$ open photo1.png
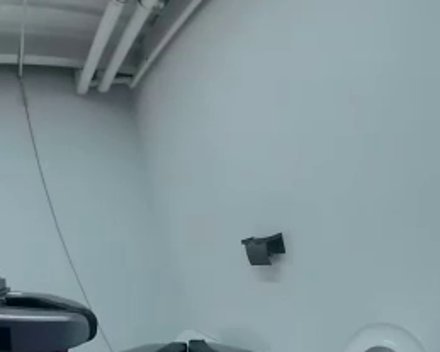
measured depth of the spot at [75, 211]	1.6 m
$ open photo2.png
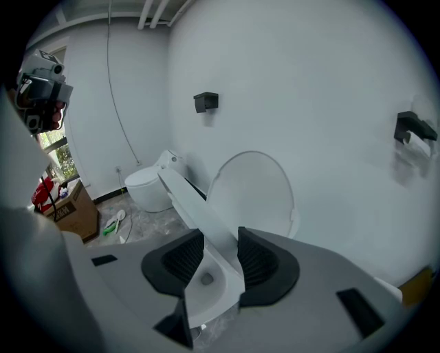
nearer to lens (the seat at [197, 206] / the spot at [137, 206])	The seat at [197, 206]
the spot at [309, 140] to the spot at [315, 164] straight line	0.1 m
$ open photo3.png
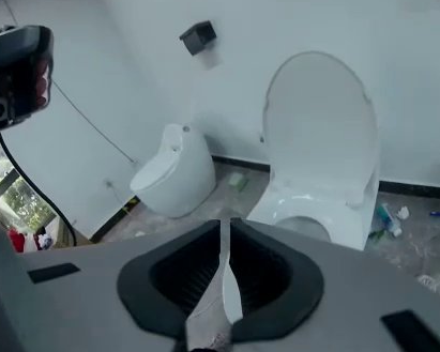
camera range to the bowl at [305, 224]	0.5 m
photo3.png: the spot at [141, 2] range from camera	0.7 m
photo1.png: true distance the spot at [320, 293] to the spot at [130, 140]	1.7 m
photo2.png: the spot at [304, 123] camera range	0.3 m
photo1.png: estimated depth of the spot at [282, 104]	1.1 m
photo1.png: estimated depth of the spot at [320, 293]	1.0 m
